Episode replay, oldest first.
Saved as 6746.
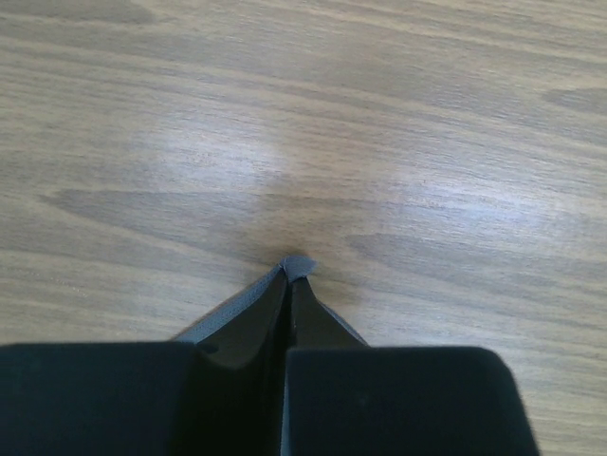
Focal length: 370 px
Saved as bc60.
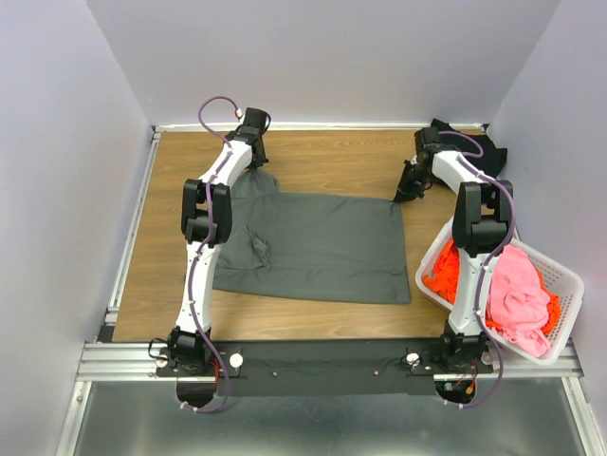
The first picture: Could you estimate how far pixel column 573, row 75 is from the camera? 13.6 cm
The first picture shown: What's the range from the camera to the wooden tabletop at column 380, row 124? 14.0 cm
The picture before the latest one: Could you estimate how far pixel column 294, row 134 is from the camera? 14.0 cm
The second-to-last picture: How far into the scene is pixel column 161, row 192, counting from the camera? 14.5 cm
